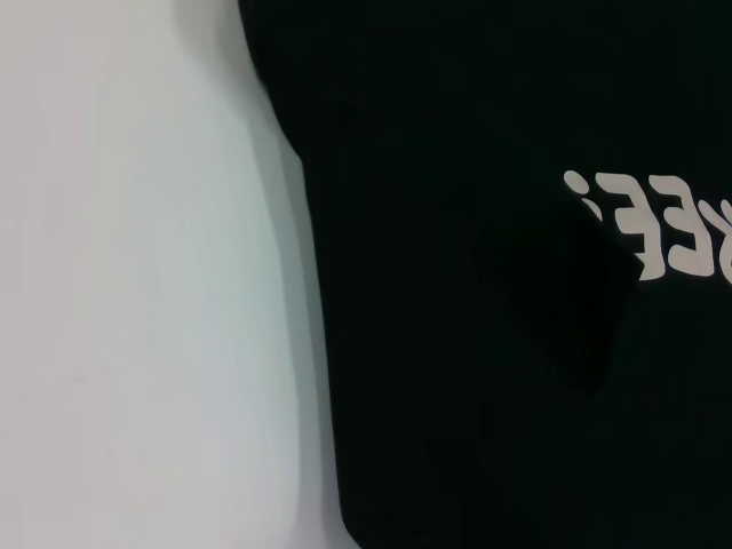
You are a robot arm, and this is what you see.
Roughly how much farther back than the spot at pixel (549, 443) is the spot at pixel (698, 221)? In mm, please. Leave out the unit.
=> 92
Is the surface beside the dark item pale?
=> Yes, it is pale
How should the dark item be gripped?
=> Gently pinch its edge
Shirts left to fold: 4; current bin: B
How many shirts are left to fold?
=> There are 4 shirts left to fold.
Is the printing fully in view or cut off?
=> Cut off at the right edge
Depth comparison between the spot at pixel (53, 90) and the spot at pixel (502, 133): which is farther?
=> spot at pixel (502, 133)
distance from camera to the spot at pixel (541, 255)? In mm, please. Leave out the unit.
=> 287
